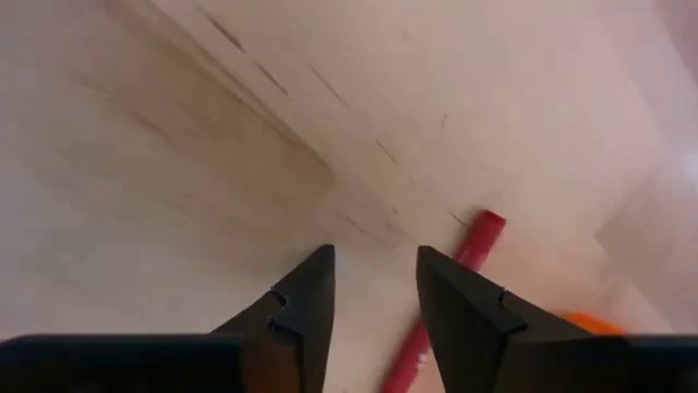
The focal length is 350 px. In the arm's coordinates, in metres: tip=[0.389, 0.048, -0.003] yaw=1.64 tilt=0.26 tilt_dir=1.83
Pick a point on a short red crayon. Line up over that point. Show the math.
Short red crayon: at (479, 240)
Spot straight below the gripper: (376, 252)
Offset right in the picture ≈ 0.037 m
Offset up in the picture ≈ 0.000 m
Picture right, in the arm's axes = (cos(yaw), sin(yaw)) = (cos(1.64), sin(1.64)) = (-0.069, 0.998)
Picture up, in the arm's axes = (-sin(yaw), cos(yaw)) = (-0.998, -0.069)
Move = offset right × picture right + offset up × picture up = 0.037 × (-0.069, 0.998) + 0.000 × (-0.998, -0.069) = (-0.003, 0.037) m
New position = tip + move = (0.389, 0.048) + (-0.003, 0.037) = (0.386, 0.085) m
Length of the move = √((-0.003)² + 0.037²) = 0.037 m
Already lined up (within 0.02 m)? 0.037 ≥ 0.02, so no
